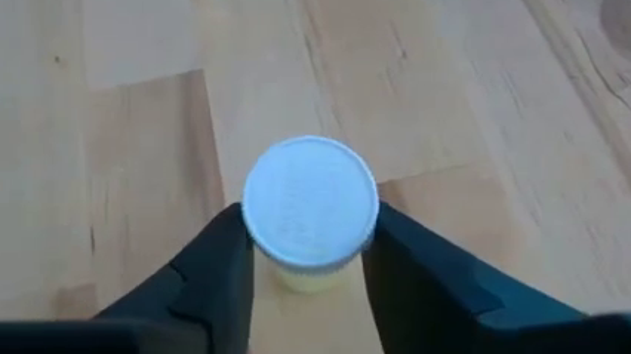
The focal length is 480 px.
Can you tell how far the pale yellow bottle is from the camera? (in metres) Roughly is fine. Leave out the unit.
0.09
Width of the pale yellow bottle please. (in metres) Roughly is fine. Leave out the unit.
0.03
